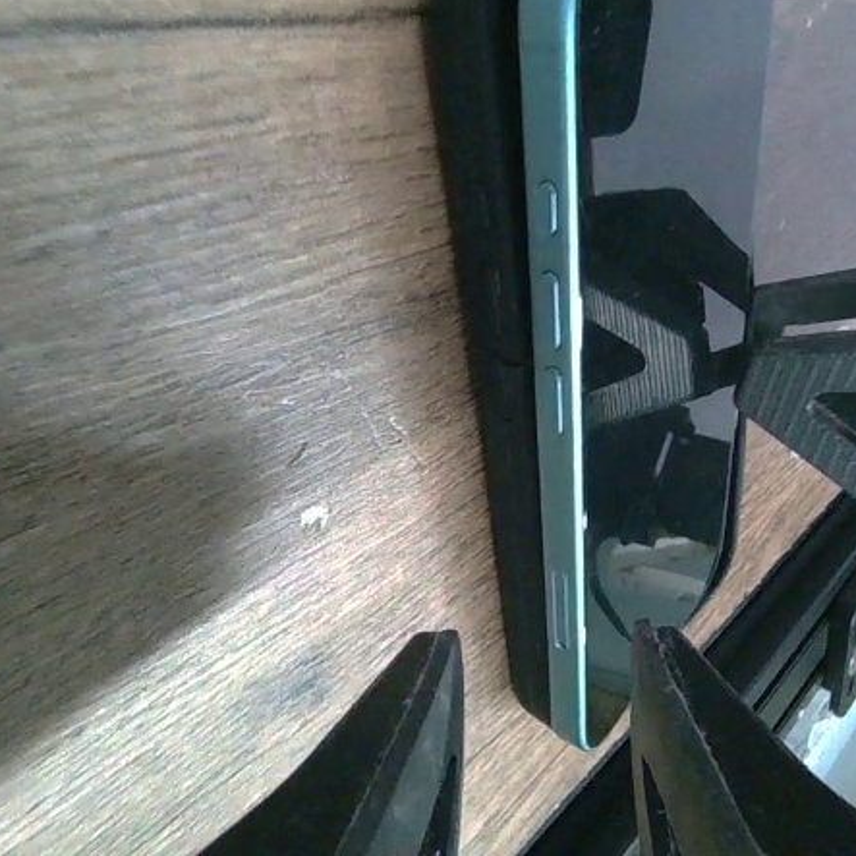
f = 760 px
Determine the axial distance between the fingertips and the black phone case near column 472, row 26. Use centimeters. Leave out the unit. 3.7
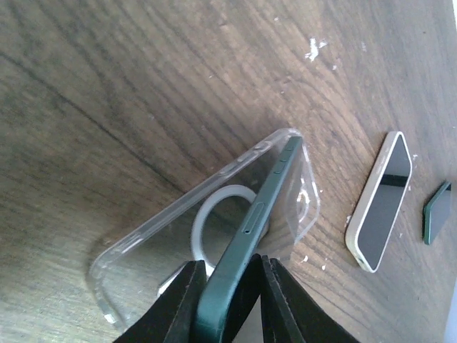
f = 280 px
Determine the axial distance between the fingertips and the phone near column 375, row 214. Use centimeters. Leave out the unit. 16.9
